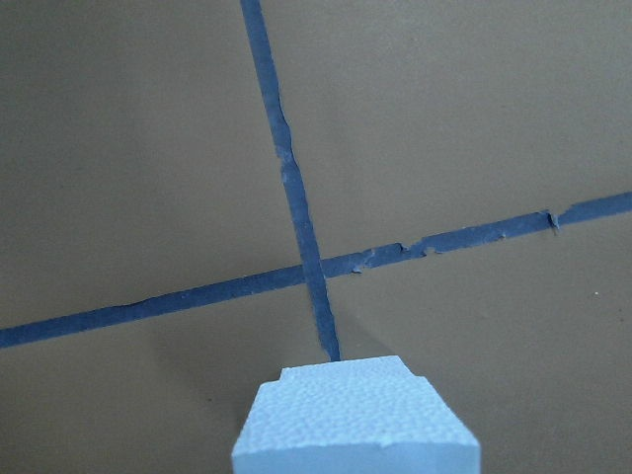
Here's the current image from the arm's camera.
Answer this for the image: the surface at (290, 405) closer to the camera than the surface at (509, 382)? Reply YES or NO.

YES

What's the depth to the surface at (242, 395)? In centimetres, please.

23.6 cm

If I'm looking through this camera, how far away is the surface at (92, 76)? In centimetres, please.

24.1 cm

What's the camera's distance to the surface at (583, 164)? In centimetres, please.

23.7 cm

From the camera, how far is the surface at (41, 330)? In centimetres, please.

23.8 cm

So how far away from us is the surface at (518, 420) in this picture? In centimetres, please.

23.4 cm

